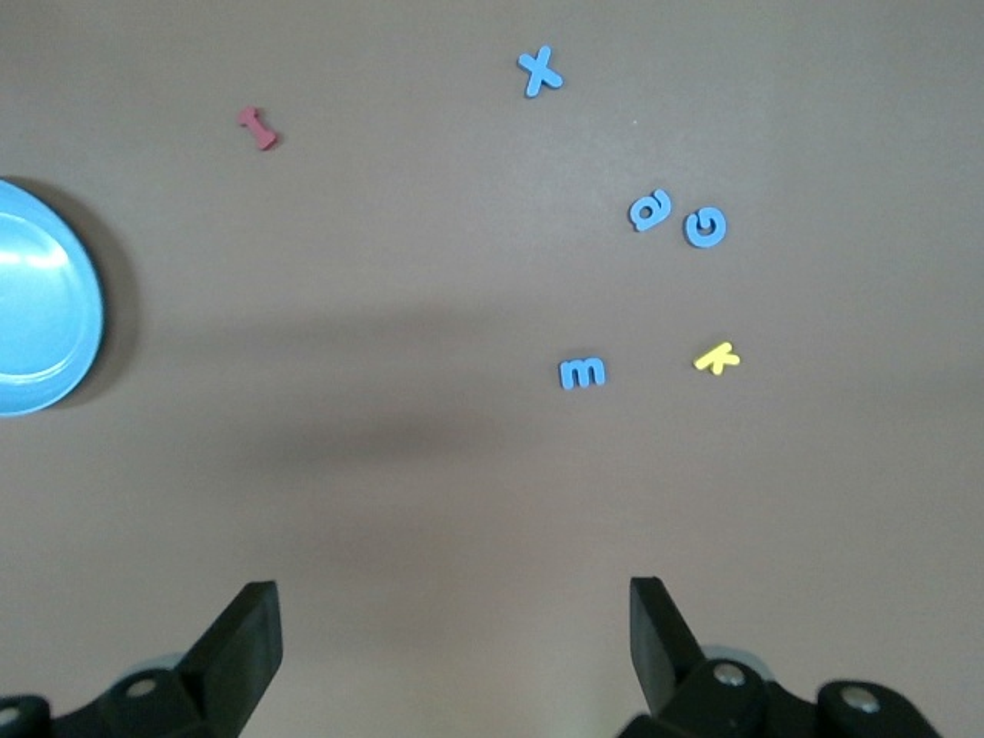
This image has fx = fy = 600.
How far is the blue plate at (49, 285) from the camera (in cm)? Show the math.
Actual size ≈ 16.2 cm
Edge pixels: (51, 211), (51, 403)
Apparent size = 403 - 211 = 192 px
Distance from the camera = focal length * actual size / apparent size = 600 * 16.2 / 192 = 50.6 cm
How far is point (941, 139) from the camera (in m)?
0.469
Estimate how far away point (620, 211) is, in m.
0.490
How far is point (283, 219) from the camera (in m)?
0.495
